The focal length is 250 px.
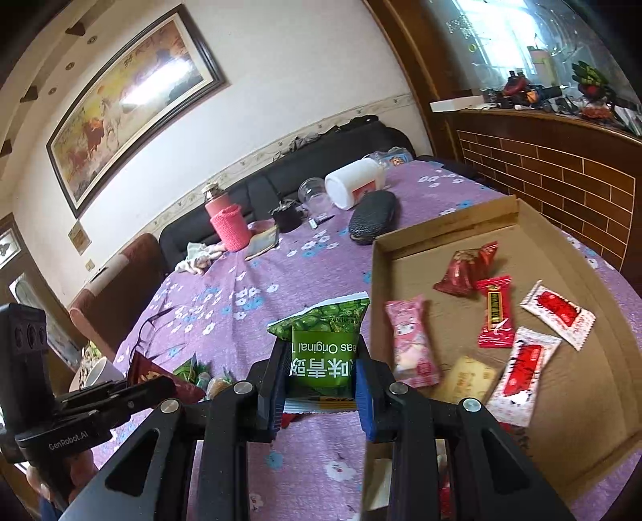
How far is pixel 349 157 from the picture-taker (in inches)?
54.19

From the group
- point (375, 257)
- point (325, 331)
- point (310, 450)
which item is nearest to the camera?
point (325, 331)

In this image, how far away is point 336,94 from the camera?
1.355 meters

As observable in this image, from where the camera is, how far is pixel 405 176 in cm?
52.3

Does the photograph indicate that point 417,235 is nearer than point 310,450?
No

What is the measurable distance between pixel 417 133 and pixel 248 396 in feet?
6.321

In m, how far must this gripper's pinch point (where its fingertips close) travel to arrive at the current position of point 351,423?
0.093

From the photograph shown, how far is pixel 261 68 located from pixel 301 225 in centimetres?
148.9

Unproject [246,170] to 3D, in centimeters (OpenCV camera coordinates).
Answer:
(-50.1, -75.7, 158.4)

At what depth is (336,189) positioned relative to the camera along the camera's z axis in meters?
0.491

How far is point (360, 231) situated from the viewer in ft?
1.155

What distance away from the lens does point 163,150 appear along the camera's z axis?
4.621 ft

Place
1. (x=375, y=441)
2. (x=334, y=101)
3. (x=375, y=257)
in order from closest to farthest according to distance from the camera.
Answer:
(x=375, y=441)
(x=375, y=257)
(x=334, y=101)

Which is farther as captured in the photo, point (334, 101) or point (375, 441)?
point (334, 101)

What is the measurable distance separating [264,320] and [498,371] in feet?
0.901

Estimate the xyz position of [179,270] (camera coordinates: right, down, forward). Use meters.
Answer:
(-0.437, -0.020, 0.698)

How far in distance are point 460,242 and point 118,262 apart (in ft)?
6.009

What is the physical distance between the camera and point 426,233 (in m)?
0.280

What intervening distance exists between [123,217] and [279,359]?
230.6 centimetres

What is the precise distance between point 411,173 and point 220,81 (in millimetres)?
1570

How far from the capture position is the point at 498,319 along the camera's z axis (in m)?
0.155

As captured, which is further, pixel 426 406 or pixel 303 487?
pixel 303 487

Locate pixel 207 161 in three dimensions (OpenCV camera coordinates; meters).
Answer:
(-0.790, -0.833, 1.513)

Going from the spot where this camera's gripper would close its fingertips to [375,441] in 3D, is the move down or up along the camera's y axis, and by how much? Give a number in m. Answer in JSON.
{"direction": "down", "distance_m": 0.017}

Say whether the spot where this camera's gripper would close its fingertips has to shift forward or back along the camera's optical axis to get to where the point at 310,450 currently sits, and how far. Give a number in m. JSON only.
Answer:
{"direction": "forward", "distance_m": 0.032}

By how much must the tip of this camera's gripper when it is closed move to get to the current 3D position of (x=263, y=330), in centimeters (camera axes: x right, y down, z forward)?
(-6.9, 3.2, 17.4)

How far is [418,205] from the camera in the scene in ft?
1.280
